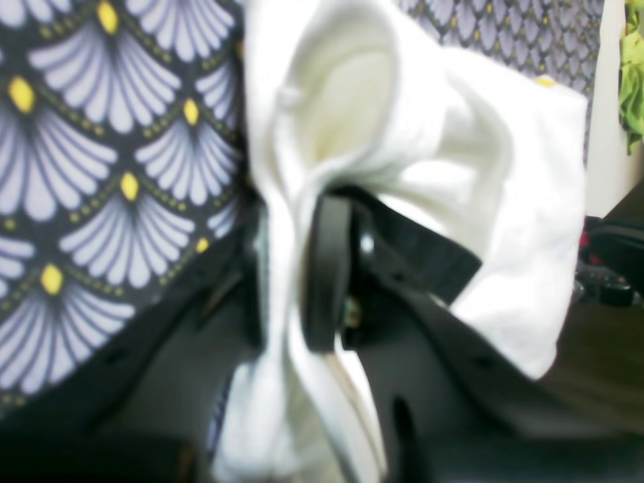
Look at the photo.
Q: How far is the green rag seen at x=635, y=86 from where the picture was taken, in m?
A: 0.855 meters
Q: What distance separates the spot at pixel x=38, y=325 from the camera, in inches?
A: 3.0 inches
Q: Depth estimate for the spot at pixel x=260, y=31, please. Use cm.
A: 10.5 centimeters
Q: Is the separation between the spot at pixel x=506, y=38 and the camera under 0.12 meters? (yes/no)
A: No
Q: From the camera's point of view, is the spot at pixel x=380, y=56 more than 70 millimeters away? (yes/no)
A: Yes
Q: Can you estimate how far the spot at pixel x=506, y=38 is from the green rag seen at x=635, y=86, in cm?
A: 83.5 centimeters
